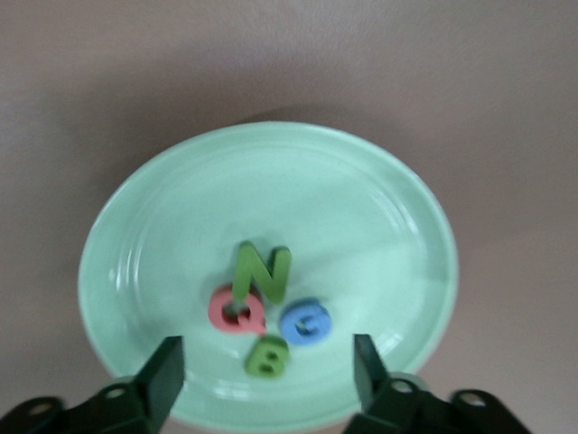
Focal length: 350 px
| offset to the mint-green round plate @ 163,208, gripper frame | left: 5.4 centimeters; up: 6.3 centimeters; forward: 2.2 centimeters |
